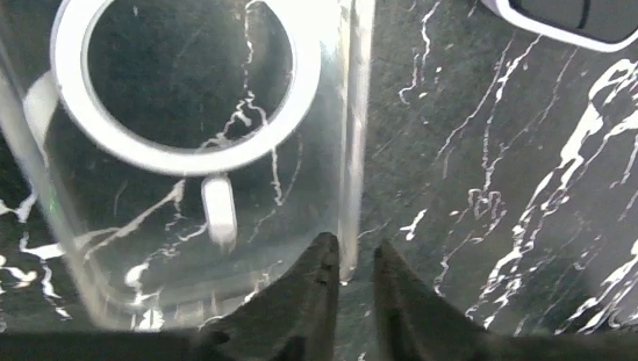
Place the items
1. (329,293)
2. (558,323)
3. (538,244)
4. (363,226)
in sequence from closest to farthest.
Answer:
(329,293) < (363,226) < (538,244) < (558,323)

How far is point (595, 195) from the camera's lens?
0.245m

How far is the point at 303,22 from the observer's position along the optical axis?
125mm

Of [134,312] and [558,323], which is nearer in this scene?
[134,312]

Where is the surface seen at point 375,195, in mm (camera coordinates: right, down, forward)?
(20, 5, 175)

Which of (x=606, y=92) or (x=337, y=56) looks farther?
(x=606, y=92)

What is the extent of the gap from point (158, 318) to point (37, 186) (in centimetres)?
6.5

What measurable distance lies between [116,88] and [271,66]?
0.119 feet

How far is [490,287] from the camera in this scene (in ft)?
0.852

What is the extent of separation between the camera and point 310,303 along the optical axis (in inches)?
3.62

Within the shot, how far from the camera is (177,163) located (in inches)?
5.33

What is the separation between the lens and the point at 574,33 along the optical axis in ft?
0.485

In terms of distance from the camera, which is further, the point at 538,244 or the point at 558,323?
the point at 558,323

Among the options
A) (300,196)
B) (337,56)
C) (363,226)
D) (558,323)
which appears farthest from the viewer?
(558,323)

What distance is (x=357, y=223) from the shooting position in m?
0.181

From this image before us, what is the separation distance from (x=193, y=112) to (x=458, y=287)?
0.169 meters

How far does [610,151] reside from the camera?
0.738 ft

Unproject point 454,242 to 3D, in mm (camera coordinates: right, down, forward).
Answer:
(60, 27, 217)

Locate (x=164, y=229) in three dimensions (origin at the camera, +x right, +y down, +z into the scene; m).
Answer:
(-0.044, 0.014, 0.148)

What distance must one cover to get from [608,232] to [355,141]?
0.207 metres

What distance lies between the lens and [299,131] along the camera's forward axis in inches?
5.70

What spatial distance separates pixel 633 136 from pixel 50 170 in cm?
23.7
